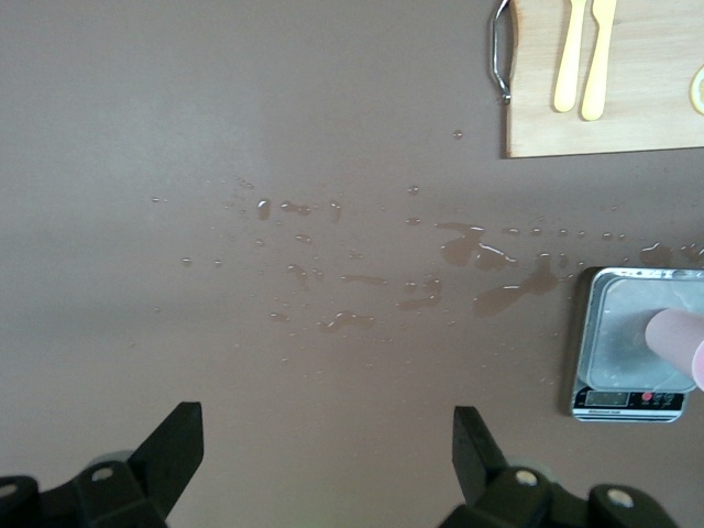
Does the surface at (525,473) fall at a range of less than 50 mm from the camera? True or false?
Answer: false
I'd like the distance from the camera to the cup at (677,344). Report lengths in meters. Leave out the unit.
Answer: 0.442
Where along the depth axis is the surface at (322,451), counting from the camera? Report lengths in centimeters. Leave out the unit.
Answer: 57.6
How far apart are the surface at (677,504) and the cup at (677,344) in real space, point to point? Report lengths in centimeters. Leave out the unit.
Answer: 32.3
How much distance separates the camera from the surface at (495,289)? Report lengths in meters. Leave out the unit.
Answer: 0.525
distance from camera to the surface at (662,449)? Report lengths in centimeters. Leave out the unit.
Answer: 58.1
